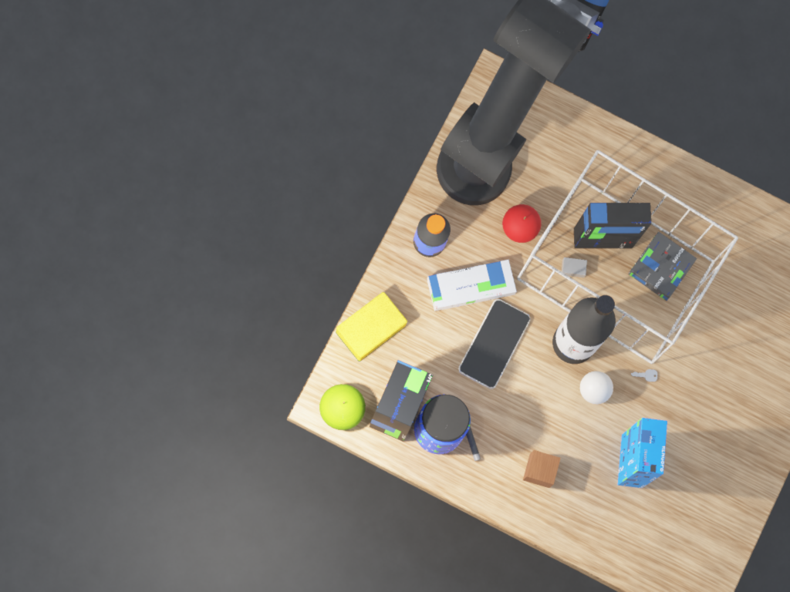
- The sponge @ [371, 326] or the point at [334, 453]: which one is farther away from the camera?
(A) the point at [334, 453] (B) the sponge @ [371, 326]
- A
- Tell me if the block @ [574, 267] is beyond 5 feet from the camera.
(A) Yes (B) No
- A
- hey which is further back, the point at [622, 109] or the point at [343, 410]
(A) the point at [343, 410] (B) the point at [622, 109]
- B
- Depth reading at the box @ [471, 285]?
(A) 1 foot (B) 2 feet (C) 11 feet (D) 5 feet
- C
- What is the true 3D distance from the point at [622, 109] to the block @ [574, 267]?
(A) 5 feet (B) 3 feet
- B
